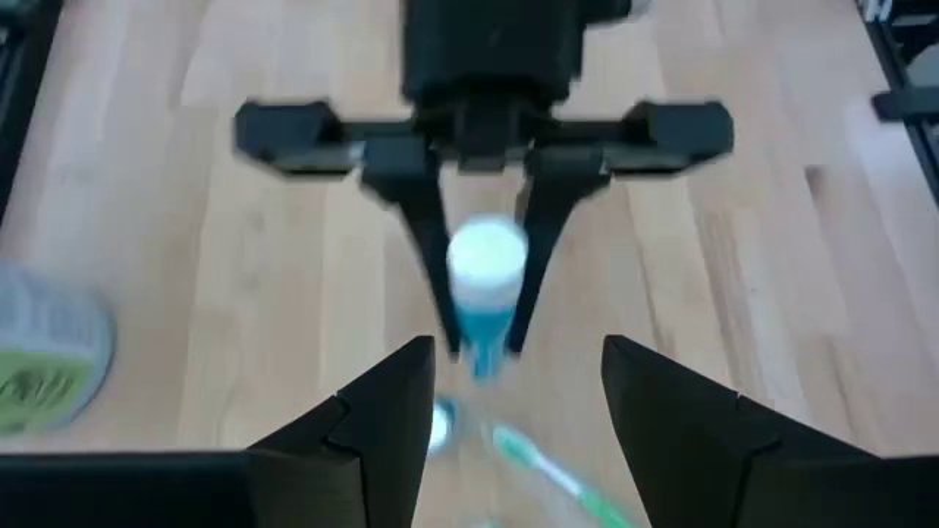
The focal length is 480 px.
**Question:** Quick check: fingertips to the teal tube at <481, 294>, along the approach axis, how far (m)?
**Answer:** about 0.027 meters

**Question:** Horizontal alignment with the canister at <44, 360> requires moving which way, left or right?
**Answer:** left

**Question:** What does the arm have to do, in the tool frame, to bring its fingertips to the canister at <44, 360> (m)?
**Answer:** 0.258 meters left; 0.087 meters down; 0.140 meters forward

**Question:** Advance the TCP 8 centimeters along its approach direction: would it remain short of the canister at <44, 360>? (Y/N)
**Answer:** Y

